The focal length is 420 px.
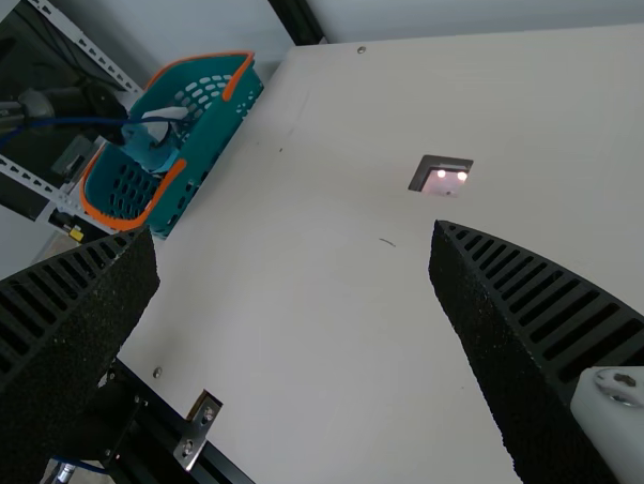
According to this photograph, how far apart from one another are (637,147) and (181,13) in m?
0.915

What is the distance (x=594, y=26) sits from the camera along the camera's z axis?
498 millimetres

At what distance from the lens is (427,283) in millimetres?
425

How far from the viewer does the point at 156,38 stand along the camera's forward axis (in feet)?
3.540

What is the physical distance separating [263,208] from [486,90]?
1.060ft

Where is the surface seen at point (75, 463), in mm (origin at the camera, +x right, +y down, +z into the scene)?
(-287, 257, 482)

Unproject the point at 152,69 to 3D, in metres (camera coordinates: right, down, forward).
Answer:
(-0.519, -0.529, 1.271)

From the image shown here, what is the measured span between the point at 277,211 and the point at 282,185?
4.3 centimetres

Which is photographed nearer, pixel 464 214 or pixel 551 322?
pixel 551 322

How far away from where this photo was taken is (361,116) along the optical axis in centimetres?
58.4

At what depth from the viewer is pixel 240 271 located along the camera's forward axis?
0.558 metres

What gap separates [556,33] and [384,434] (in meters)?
0.489

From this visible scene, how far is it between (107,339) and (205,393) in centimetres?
43.5

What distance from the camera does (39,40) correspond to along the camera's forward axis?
105.6cm

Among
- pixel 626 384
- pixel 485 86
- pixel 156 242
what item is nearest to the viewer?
pixel 626 384

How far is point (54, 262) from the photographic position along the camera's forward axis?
0.291 feet

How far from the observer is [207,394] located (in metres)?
0.490

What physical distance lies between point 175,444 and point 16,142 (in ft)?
3.101

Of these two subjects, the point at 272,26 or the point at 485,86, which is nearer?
the point at 485,86

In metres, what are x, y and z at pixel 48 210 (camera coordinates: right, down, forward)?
(-0.778, -0.090, 1.179)

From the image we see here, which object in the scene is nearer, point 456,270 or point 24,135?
point 456,270

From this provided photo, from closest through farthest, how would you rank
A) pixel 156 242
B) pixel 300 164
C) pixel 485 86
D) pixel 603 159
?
pixel 603 159, pixel 485 86, pixel 300 164, pixel 156 242

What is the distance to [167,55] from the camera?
45.06 inches
